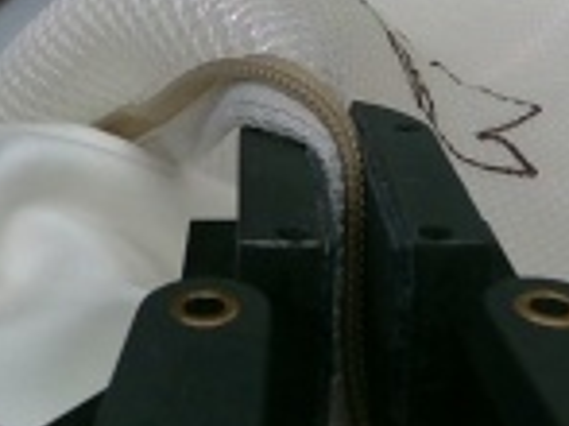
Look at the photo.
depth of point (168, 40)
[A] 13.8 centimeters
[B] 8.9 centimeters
A
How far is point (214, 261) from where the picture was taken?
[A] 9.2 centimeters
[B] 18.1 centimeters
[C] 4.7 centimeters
A
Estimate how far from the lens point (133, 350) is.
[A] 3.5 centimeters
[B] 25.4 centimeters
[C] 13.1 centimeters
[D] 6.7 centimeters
D
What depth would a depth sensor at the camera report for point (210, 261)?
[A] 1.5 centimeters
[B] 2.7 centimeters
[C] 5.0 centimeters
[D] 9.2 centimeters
D
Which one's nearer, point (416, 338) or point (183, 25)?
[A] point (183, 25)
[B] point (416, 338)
B
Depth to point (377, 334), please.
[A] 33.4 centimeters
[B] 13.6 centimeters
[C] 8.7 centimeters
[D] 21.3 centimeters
C
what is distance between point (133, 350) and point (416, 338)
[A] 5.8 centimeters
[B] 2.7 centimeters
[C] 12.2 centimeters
B
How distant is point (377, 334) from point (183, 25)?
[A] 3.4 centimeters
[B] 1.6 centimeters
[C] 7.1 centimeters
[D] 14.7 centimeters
C
